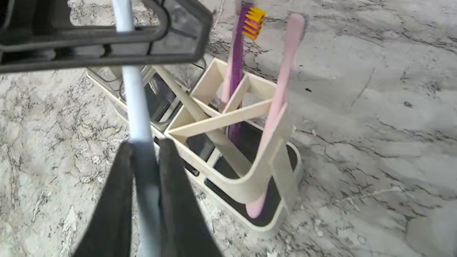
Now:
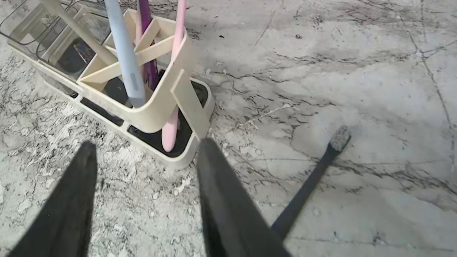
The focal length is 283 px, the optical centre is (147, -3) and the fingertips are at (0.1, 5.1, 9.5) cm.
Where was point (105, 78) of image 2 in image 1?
[192, 132]
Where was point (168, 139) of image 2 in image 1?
[254, 205]
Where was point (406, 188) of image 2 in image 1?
out of view
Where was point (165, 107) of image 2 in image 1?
[261, 179]
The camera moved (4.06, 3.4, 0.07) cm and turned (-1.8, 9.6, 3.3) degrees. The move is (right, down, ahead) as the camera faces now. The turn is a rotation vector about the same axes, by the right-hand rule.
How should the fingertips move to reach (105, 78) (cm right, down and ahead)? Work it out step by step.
Same point in image 1: (192, 132)
Lens distortion: small
Without the rotation = (192, 132) rotated by (1.8, -9.6, -3.3) degrees = (151, 118)
Parallax in x = 151 - 105 = 46 px
Pixels from centre = 151 - 147 = 4 px
Depth = (focal length * move right - pixels from centre * move ahead) / parallax = (283 * 4.06 - 4 * 0.07) / 46 = (1148.98 - 0.28) / 46 = 1148.7 / 46 = 25.0 cm
Right of the camera ≈ -3.7 cm
Down from the camera ≈ 6.7 cm
Offset = (right, down, depth) - fingertips = (-3.7, 6.7, 25.0) - (0.1, 5.1, 9.5) = (-3.8, 1.6, 15.5) cm
Between the fingers? no
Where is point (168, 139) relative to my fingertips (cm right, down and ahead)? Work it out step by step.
Same point in image 1: (254, 205)
Lens distortion: small
Without the rotation = (254, 205) rotated by (1.8, -9.6, -3.3) degrees = (211, 177)
Parallax in x = 211 - 168 = 43 px
Pixels from centre = 211 - 147 = 64 px
Depth = (focal length * move right - pixels from centre * move ahead) / parallax = (283 * 4.06 - 64 * 0.07) / 43 = (1148.98 - 4.48) / 43 = 1144.5 / 43 = 26.6 cm
Right of the camera ≈ 2.0 cm
Down from the camera ≈ 12.5 cm
Offset = (right, down, depth) - fingertips = (2.0, 12.5, 26.6) - (0.1, 5.1, 9.5) = (1.9, 7.4, 17.1) cm
Between the fingers? no
